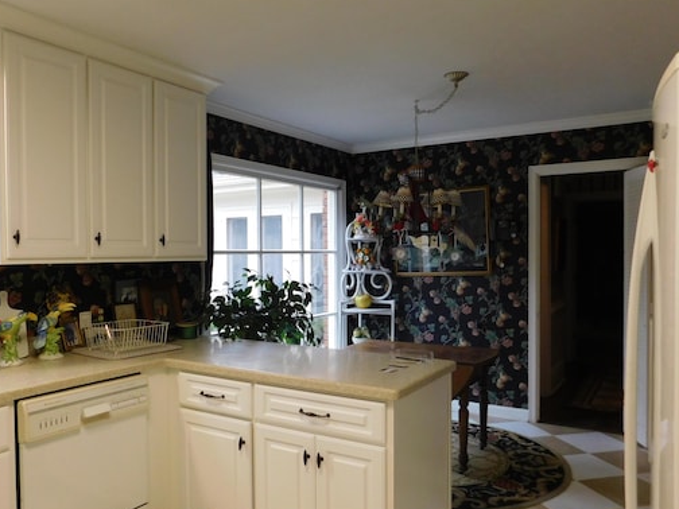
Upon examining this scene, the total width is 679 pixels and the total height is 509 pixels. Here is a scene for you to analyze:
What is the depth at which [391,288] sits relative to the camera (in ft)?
17.3

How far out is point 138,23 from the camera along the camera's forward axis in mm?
2465

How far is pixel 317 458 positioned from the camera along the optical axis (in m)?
2.23

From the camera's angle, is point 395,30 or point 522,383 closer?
point 395,30

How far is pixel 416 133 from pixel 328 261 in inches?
57.6

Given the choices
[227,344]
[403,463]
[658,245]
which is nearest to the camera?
[658,245]

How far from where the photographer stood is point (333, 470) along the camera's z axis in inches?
86.2

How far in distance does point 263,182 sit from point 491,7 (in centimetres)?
240

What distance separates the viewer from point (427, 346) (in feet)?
13.0

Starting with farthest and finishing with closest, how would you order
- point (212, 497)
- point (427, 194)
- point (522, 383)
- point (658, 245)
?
point (522, 383)
point (427, 194)
point (212, 497)
point (658, 245)

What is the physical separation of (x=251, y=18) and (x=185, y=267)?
5.71ft

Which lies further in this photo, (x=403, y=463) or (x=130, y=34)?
(x=130, y=34)

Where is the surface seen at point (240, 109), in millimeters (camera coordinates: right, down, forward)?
(-715, -1038, 3970)

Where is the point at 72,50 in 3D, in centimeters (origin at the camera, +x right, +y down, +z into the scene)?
(-126, -96, 257)

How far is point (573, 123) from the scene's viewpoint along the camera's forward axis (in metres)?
4.52

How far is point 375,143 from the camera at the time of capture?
210 inches

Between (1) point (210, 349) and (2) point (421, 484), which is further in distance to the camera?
(1) point (210, 349)

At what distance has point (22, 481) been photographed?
6.68 feet

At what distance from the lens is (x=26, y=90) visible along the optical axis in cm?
239

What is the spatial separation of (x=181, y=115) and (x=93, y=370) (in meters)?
1.52

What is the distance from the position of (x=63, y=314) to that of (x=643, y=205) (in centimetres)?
265

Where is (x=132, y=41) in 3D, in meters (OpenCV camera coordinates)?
(-1.00, -1.03, 2.65)

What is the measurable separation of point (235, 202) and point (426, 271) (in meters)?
1.97
